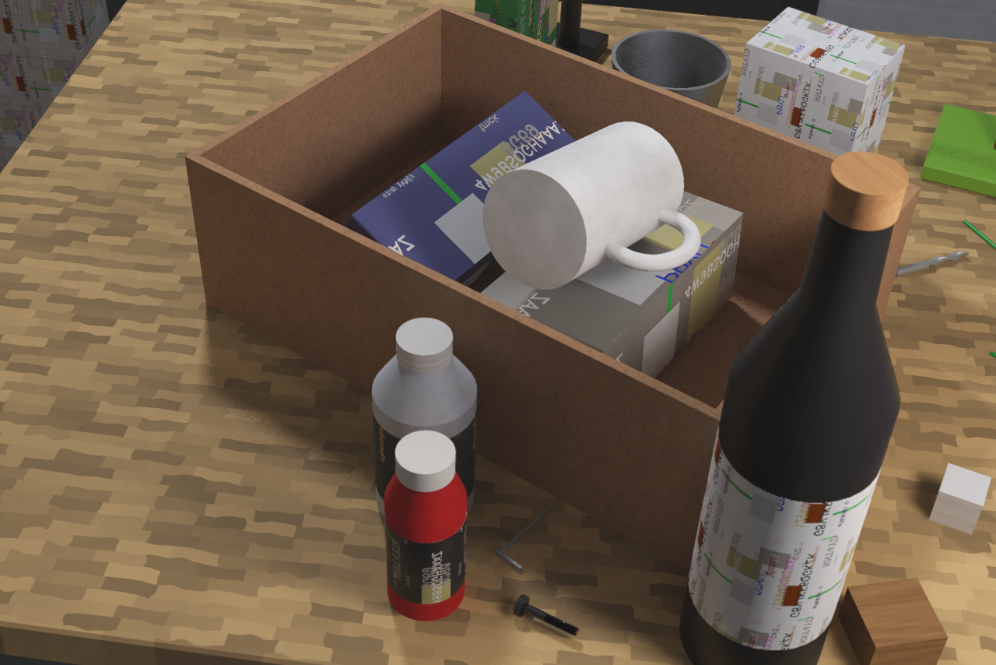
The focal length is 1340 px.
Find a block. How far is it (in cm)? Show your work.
Location: (892, 624)
Opposite edges: (845, 631), (938, 619)
Span in pixels = √((938 - 845)² + (631 - 619)²) = 94 px
Physical span ≈ 4.9 cm
Distance from the camera = focal length × physical span / span in pixels = 1340 × 4.9 / 94 = 69.9 cm
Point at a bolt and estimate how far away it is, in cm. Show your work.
Location: (541, 615)
Opposite edges: (515, 602), (577, 633)
Span in pixels = √((577 - 515)² + (633 - 602)²) = 69 px
Physical span ≈ 3.6 cm
Distance from the camera = focal length × physical span / span in pixels = 1340 × 3.6 / 69 = 69.9 cm
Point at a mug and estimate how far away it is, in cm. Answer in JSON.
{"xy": [588, 208], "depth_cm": 75.2}
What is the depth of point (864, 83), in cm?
84.8
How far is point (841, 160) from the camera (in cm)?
53.1
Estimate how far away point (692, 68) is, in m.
1.045
